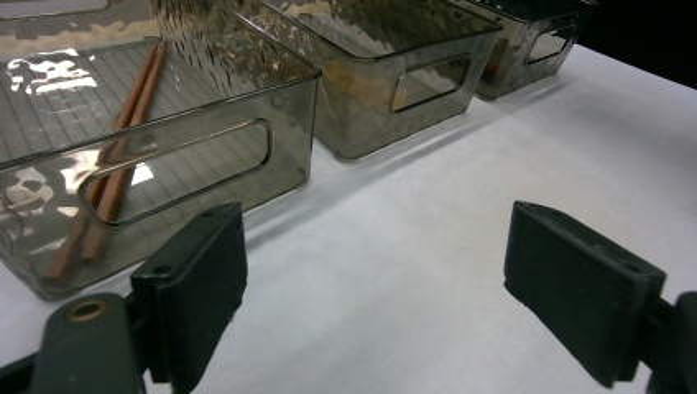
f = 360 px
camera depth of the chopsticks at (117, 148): 132 millimetres.
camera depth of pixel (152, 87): 276 millimetres.
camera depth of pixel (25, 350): 140 millimetres.
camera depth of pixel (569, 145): 310 millimetres.
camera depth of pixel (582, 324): 75 millimetres.
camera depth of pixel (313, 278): 184 millimetres.
